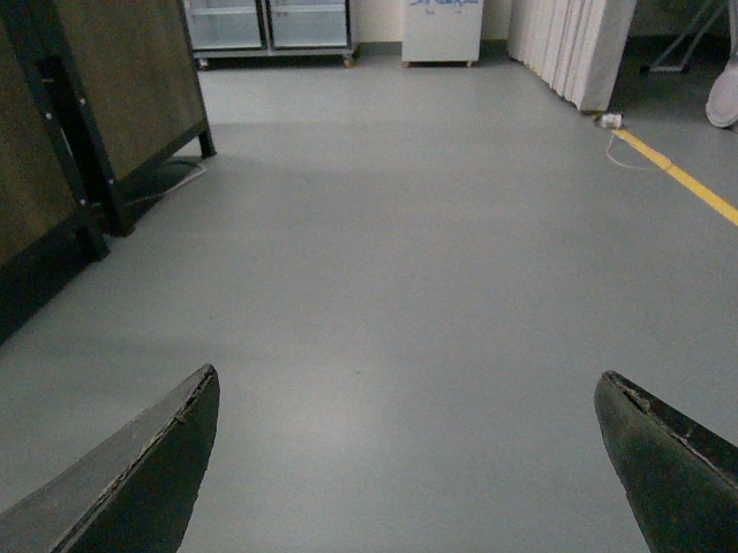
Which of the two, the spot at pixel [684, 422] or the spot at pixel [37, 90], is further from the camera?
the spot at pixel [37, 90]
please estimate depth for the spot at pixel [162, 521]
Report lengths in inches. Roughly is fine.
about 3 in
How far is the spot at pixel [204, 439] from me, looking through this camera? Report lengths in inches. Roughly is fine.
about 4 in
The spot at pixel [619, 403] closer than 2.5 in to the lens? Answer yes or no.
no
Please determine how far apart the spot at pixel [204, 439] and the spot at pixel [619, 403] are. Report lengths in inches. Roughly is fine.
about 3 in
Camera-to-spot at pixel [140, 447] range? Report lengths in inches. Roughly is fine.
about 3 in
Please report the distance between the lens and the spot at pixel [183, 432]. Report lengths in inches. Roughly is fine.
about 3 in
